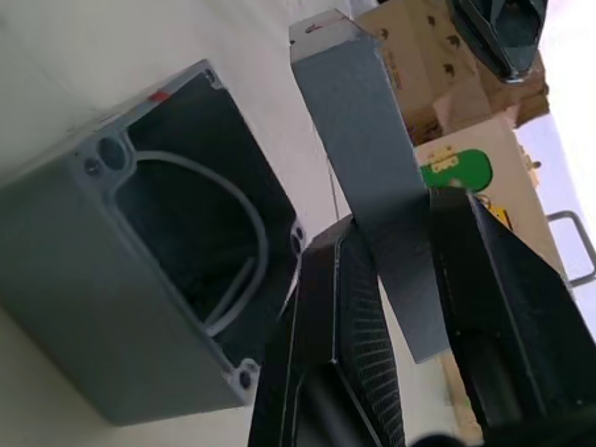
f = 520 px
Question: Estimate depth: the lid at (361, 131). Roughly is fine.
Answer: 9 centimeters

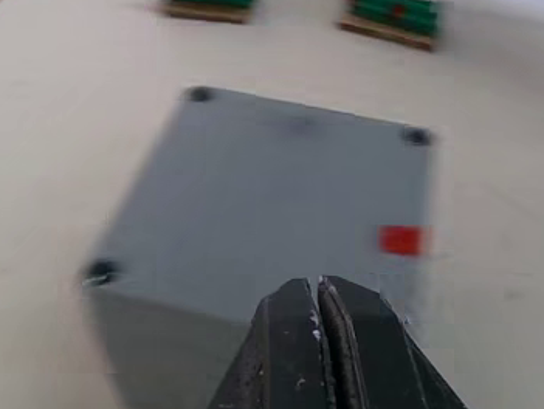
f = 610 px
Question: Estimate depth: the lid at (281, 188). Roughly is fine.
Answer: 15 centimeters

